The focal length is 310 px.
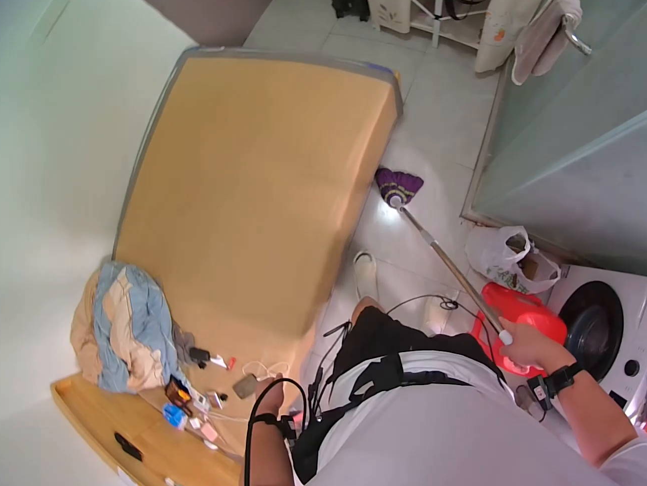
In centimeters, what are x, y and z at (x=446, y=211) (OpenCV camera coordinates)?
(56.1, -15.1, 133.0)

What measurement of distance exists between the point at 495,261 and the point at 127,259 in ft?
5.582

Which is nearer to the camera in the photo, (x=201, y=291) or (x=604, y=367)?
(x=604, y=367)

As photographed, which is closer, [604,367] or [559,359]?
[559,359]

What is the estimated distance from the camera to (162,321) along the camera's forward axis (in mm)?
1207

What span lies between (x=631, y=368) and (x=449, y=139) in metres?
1.226

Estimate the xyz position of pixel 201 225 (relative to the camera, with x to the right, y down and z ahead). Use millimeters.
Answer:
(-497, -75, 1175)

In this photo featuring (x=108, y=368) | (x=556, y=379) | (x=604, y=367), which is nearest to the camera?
(x=556, y=379)

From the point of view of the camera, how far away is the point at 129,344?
1.079 m

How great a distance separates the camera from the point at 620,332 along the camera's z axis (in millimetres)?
587

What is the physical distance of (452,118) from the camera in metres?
1.290

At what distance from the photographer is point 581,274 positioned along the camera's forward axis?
36.75 inches

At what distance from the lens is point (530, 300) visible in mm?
1136

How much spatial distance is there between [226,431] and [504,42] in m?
2.083

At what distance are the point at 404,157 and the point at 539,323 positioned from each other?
0.934 m

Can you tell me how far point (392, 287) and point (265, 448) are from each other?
1.056 metres

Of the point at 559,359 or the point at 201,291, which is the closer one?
the point at 559,359

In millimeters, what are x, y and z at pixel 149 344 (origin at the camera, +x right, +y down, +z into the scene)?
(-781, 414, 1131)

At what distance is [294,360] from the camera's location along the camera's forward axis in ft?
3.664

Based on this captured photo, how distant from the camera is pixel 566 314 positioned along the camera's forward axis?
0.946 m

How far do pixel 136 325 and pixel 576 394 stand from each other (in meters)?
1.460

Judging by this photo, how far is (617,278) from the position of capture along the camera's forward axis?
2.341 feet

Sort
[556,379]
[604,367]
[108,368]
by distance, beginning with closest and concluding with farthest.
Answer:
1. [556,379]
2. [604,367]
3. [108,368]
